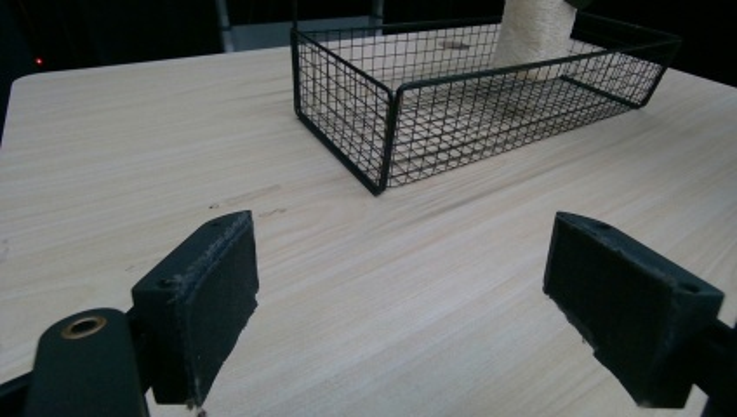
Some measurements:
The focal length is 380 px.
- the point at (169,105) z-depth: 37.2 cm
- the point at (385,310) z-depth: 20.3 cm
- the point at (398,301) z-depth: 20.8 cm
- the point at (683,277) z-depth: 6.6 cm
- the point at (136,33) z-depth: 115.2 cm
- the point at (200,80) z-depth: 42.3 cm
